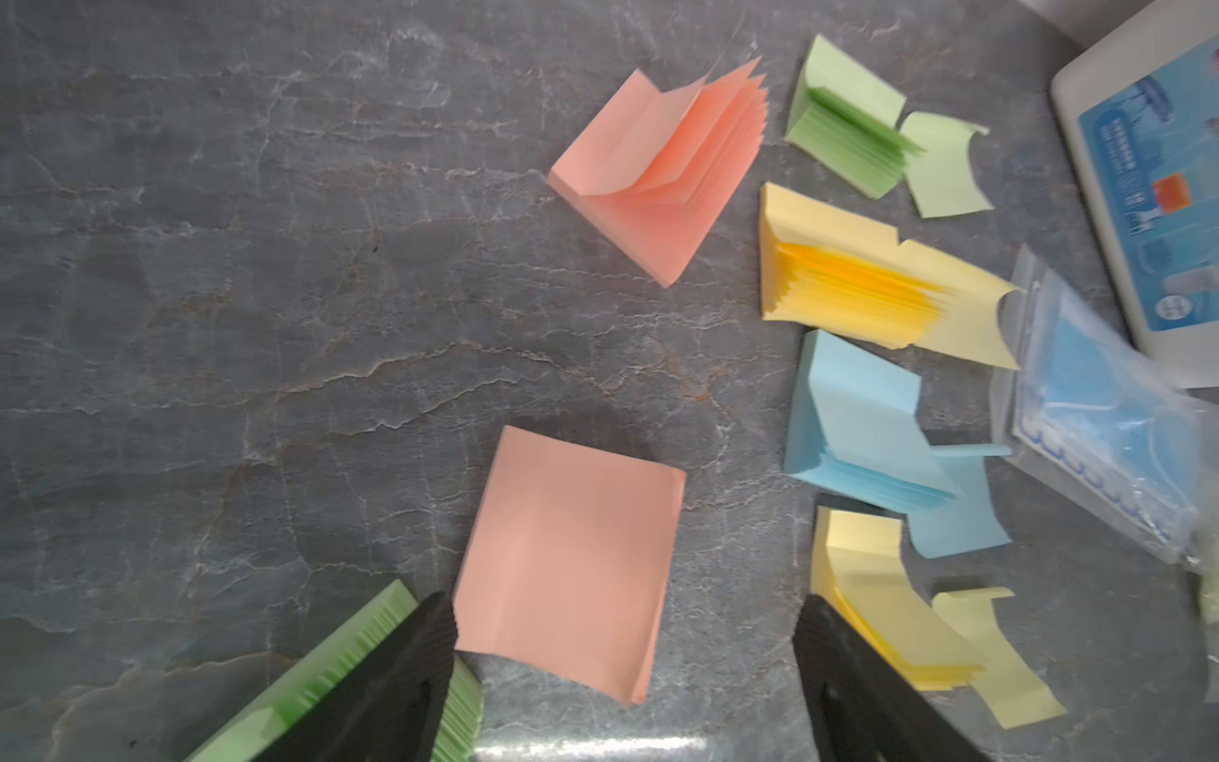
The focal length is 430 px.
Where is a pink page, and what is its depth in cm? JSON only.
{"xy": [569, 554], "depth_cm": 16.0}
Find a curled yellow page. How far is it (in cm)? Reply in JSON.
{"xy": [1018, 696], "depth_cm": 23.3}
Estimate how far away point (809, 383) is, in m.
0.222
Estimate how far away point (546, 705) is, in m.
0.169
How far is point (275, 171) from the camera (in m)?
0.165
